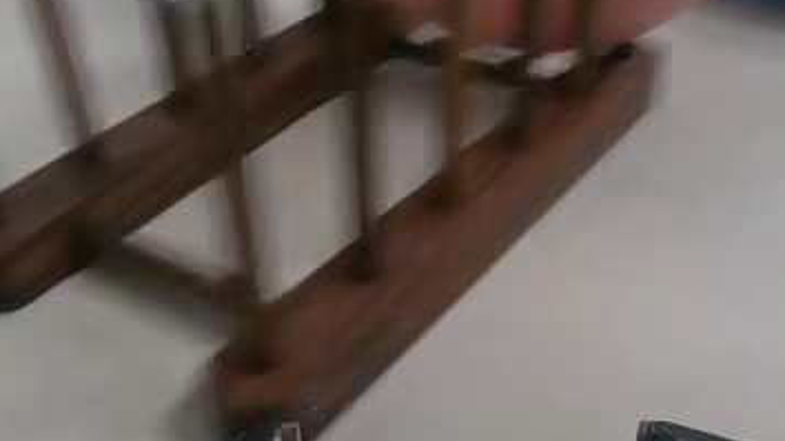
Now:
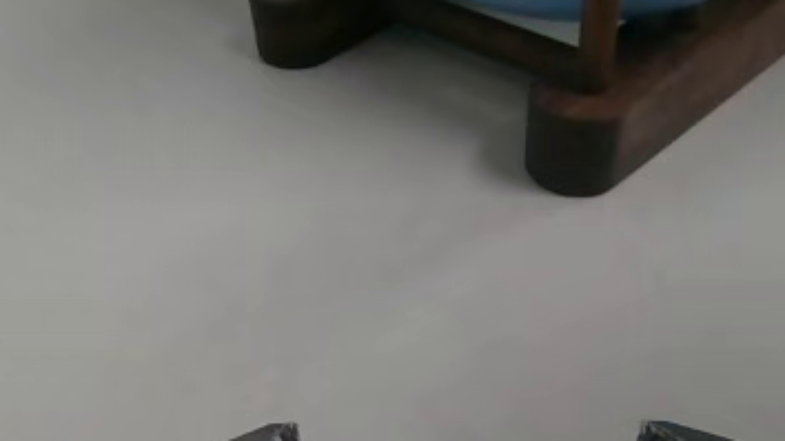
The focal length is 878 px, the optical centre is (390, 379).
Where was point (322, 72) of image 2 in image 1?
[56, 281]
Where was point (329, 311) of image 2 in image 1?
out of view
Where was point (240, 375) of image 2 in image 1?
out of view
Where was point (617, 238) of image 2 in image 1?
out of view
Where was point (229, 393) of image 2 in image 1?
out of view
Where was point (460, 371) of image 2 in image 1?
out of view
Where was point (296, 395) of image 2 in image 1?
out of view
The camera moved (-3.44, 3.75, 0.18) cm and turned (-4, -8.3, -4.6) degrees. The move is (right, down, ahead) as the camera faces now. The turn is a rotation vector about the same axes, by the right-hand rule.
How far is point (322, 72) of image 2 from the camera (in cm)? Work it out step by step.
Match in image 1: (56, 281)
Lens distortion: small
Without the rotation = (56, 281) rotated by (4, 8.3, 4.6) degrees = (203, 203)
Disparity in y = 203 - 72 = 131 px
Pixels from centre = 203 - 379 = -176 px
Depth = (focal length * move down - pixels from centre * move ahead) / disparity = (878 * 3.75 - (-176) * 0.18) / 131 = (3292.5 - (-31.68)) / 131 = 3324.18 / 131 = 25.4 cm
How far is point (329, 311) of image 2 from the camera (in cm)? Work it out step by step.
Match in image 1: out of view, so can't triangulate
Estimated depth: about 18.1 cm
